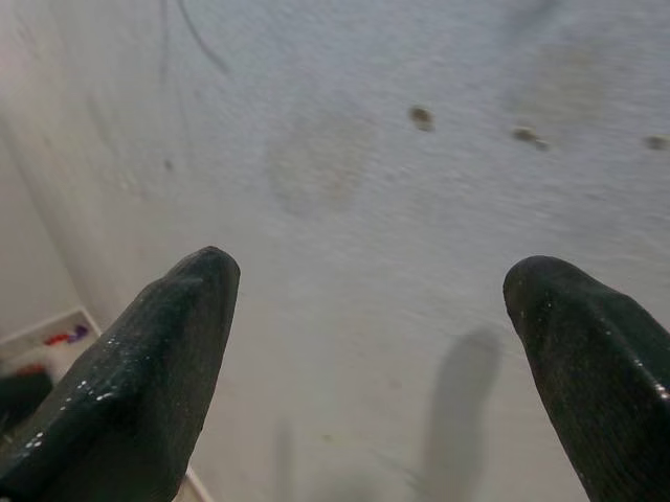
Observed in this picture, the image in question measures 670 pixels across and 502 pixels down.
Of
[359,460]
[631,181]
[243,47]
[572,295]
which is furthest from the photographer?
[359,460]

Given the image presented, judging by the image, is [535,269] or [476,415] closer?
[535,269]

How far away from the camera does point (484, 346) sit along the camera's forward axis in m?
0.156

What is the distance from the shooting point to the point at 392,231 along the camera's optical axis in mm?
173

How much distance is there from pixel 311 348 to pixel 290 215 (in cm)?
8.7

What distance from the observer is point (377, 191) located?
17.2cm

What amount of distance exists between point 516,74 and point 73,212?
879 millimetres

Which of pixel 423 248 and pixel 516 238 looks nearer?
pixel 516 238

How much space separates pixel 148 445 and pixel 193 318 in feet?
0.066

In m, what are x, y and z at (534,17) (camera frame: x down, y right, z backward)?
(-0.059, 0.052, -0.107)

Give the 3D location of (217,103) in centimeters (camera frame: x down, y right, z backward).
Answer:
(-8.2, -6.5, -24.2)

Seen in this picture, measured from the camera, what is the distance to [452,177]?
14.2 cm

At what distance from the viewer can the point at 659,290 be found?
0.107 m

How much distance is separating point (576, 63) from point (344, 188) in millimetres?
100

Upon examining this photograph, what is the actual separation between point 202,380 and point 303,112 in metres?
0.138

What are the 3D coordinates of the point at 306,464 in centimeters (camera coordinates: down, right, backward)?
(17.7, -2.1, -34.2)

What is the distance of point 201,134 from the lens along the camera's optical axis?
0.889 feet

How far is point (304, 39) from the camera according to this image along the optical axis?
6.73 inches

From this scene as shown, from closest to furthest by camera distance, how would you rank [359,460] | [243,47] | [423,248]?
[423,248], [243,47], [359,460]

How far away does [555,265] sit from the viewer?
0.301 ft

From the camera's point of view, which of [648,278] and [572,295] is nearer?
[572,295]

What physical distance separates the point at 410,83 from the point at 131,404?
125 mm

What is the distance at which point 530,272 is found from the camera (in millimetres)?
93
